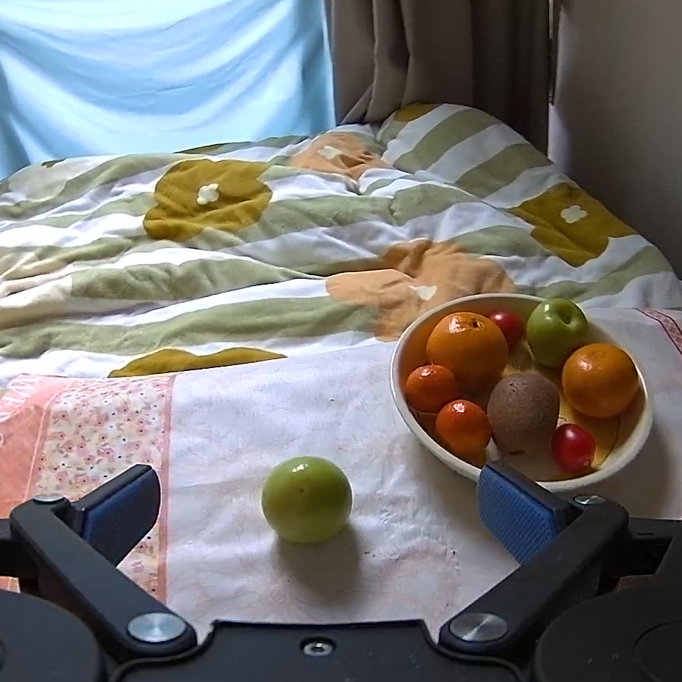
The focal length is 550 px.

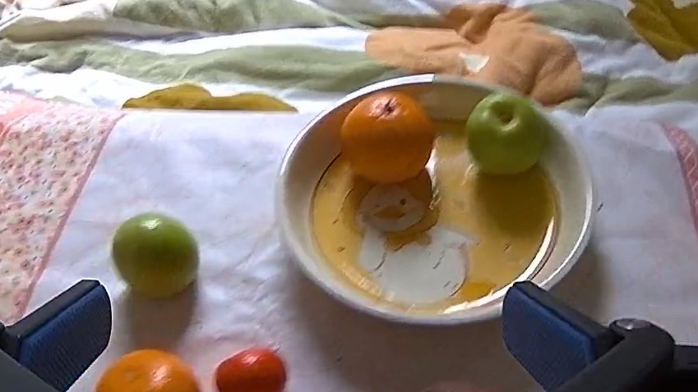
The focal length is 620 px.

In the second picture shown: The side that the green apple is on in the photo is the left.
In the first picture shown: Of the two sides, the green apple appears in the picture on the right.
